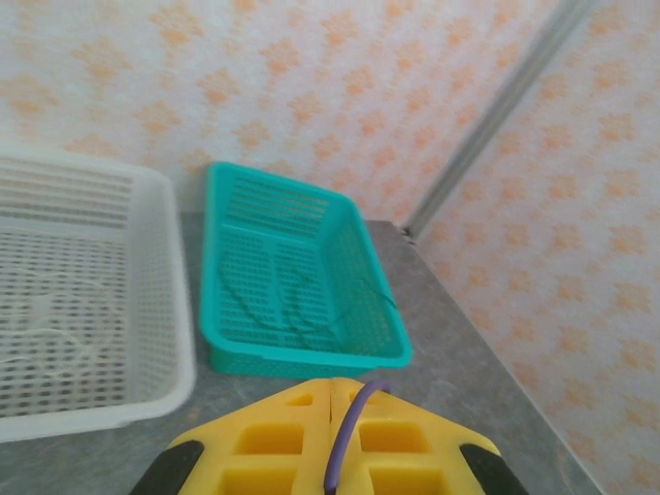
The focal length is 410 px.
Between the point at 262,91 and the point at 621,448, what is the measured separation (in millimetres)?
813

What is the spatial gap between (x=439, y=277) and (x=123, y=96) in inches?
29.37

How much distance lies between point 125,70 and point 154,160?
13.4cm

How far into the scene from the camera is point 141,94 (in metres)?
0.516

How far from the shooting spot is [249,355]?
1.343ft

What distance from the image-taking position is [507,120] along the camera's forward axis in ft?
2.700

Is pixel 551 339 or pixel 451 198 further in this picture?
pixel 451 198

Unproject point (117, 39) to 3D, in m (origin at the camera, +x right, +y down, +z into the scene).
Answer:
(-0.238, -0.239, 0.460)

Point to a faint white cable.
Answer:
(47,329)

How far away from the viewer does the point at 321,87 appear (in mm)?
623

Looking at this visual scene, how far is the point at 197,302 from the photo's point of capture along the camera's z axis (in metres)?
0.558

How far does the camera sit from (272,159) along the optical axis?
2.247 feet

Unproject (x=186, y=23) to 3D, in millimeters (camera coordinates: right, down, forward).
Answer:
(-165, -268, 479)

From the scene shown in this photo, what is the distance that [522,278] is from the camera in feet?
2.636

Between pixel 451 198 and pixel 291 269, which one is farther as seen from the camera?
pixel 451 198

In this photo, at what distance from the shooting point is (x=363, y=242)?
25.63 inches

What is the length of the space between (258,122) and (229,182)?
10.5 centimetres

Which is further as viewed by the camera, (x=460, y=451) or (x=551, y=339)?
(x=551, y=339)

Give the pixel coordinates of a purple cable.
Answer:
[343, 439]
